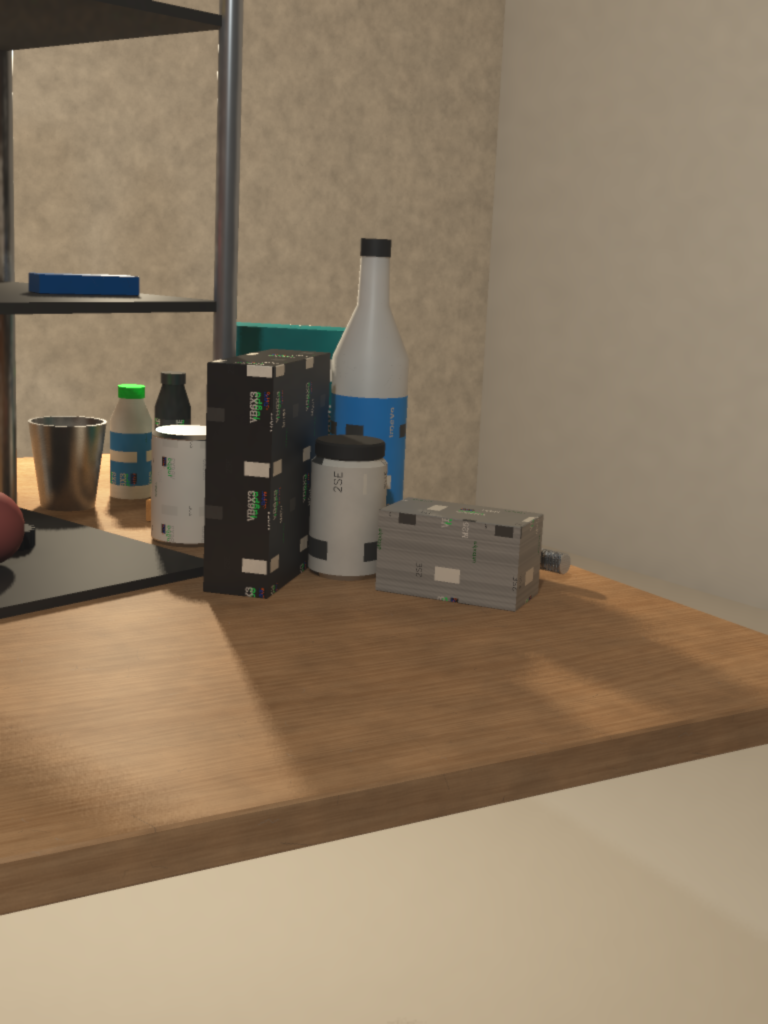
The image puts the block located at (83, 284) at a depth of 1.14 m.
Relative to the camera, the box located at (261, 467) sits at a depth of 1.09 m.
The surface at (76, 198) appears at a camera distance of 4.08 m.
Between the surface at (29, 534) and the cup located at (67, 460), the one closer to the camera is the surface at (29, 534).
